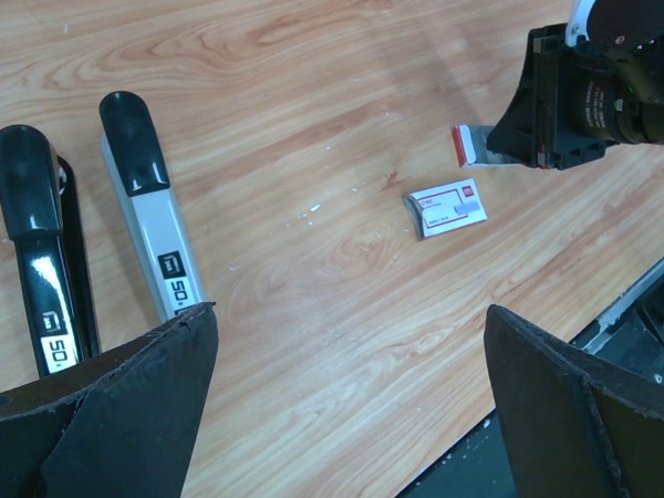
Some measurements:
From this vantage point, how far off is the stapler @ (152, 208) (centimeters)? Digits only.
29.0
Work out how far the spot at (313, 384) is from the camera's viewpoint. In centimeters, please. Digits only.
33.8
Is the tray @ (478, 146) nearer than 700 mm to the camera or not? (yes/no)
yes
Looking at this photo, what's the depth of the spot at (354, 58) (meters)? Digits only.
0.425
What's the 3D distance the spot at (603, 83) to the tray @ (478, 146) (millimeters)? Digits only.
139
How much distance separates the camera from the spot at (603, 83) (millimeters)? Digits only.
298
